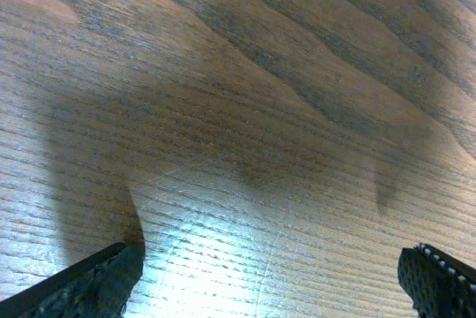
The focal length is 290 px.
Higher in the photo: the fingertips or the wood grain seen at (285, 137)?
The wood grain seen at (285, 137)
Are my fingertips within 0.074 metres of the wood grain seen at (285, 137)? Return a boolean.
True
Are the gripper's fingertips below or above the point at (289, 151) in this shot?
Below
